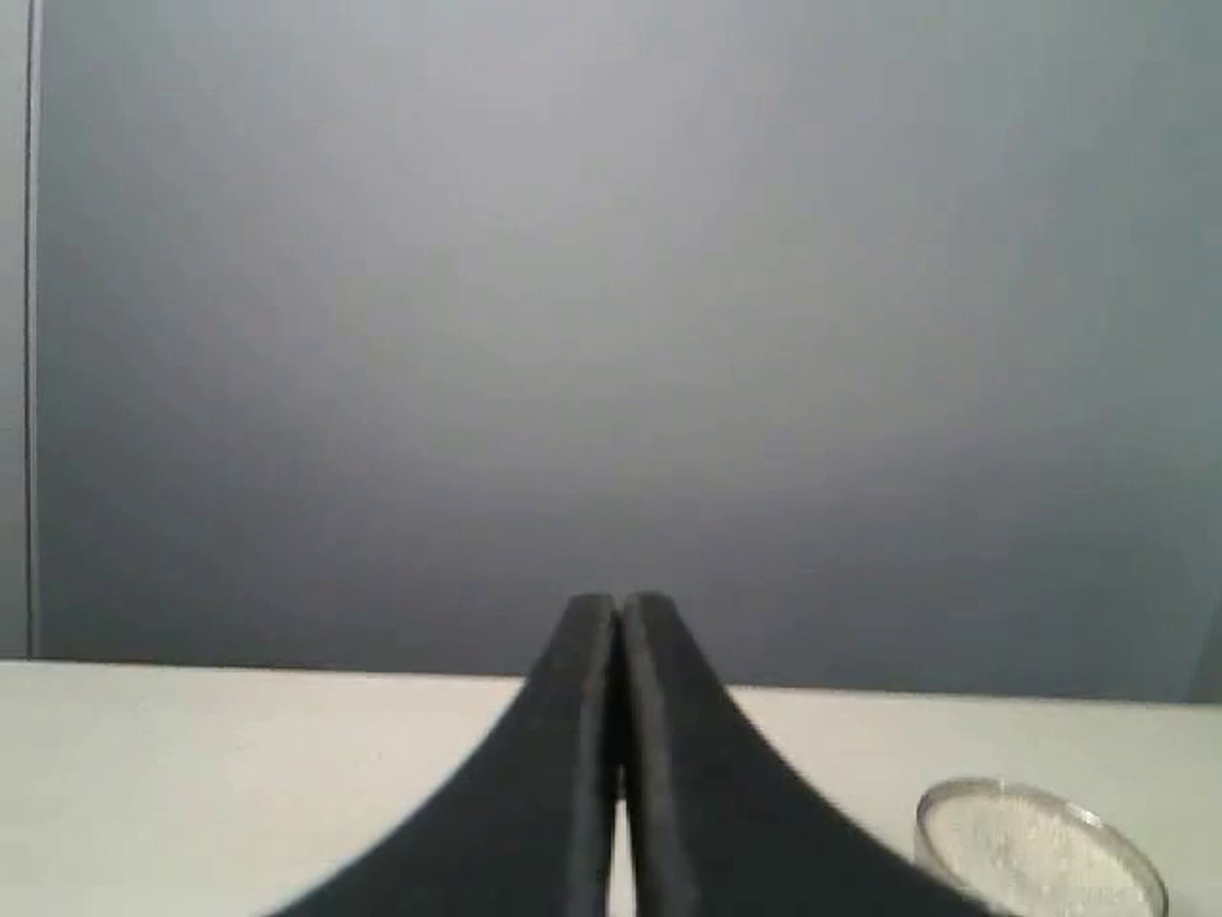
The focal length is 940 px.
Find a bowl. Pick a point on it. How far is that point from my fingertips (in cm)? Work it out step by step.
Where the fingertips would meet: pixel (621, 666), depth: about 12.0 cm
Bowl: pixel (1035, 851), depth: about 59.0 cm
Ahead = object depth - fingertip depth = 59.0 - 12.0 = 47.0 cm
Right of the fingertips: about 26.4 cm
Down from the fingertips: about 23.8 cm
Straight-line distance = sqrt(ahead^2 + right^2 + down^2) = sqrt(47.0^2 + 26.4^2 + 23.8^2) = 58.9 cm
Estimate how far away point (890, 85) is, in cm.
94.6
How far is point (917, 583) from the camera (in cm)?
107.1
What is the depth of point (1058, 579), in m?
1.093
